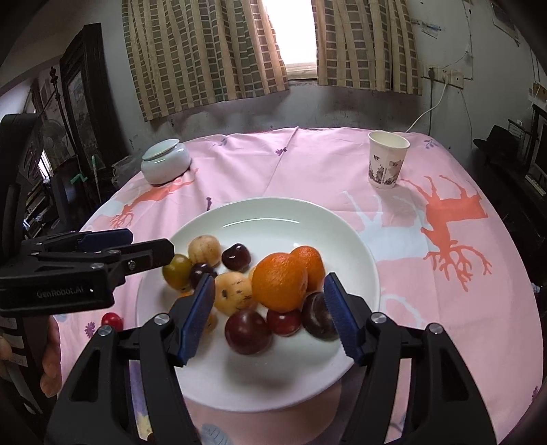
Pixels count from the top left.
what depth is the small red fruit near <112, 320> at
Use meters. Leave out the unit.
0.184
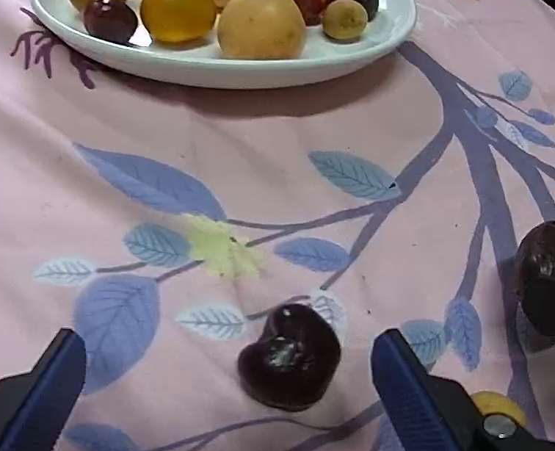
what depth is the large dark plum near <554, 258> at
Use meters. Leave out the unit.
0.150
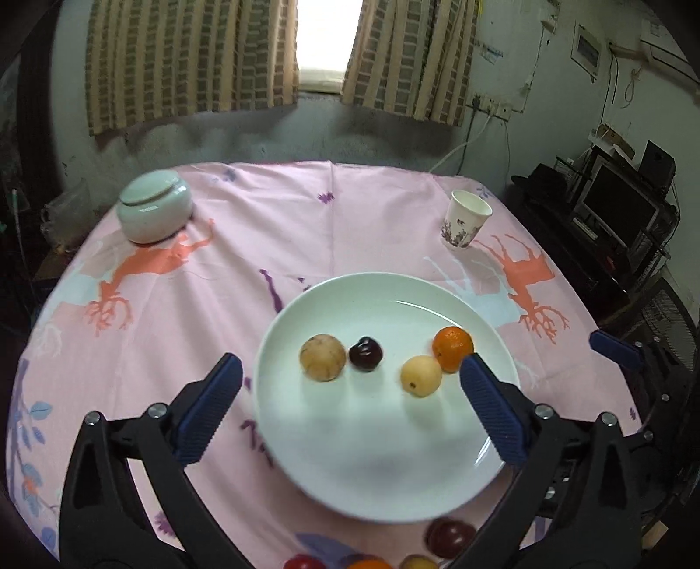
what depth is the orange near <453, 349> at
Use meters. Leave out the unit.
0.234
